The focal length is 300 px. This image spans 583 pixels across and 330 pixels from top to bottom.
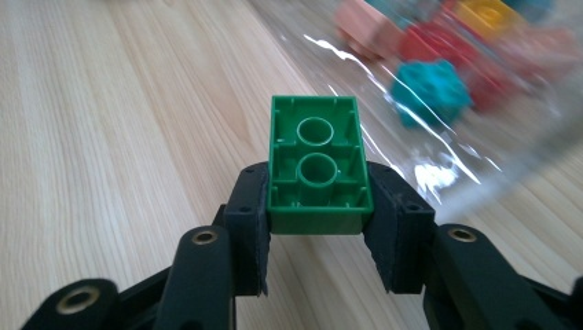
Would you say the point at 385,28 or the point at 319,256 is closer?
the point at 319,256

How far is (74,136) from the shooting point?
0.517ft

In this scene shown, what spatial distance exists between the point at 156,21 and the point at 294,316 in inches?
8.39

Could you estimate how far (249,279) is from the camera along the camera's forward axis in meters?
0.072

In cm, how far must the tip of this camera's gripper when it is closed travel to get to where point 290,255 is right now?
3.8

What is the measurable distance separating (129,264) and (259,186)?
0.268 feet

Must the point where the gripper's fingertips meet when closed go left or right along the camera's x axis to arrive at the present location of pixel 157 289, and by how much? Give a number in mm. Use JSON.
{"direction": "left", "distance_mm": 37}

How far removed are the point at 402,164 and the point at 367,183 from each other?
0.081 meters

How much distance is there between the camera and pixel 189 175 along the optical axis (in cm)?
14.9

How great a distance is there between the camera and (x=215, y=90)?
179mm

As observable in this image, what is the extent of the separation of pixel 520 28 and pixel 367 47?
0.102 meters

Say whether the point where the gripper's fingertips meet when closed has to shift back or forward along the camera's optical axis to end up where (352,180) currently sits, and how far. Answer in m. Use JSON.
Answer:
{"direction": "back", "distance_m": 0.025}

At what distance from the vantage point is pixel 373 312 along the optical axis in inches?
4.72

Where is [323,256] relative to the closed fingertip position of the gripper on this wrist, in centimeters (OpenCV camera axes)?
(0.5, 3.3, 1.8)

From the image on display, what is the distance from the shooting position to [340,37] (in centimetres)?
21.1

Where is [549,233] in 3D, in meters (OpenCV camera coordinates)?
(0.122, 0.032, 0.141)

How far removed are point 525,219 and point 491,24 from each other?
127 mm

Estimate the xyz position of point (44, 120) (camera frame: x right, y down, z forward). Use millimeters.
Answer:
(-135, -25, 163)

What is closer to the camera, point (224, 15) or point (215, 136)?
point (215, 136)

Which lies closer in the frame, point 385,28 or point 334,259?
point 334,259

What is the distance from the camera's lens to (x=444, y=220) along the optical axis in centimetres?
14.1

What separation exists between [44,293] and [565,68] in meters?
0.289

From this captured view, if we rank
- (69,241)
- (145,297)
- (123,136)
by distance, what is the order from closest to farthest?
(145,297), (69,241), (123,136)

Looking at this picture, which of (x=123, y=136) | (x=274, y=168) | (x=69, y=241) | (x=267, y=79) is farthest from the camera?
(x=267, y=79)

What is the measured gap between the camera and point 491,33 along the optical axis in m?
0.189

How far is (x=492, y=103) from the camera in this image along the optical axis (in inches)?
6.94

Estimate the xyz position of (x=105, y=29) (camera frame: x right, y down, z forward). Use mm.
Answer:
(-129, -94, 206)
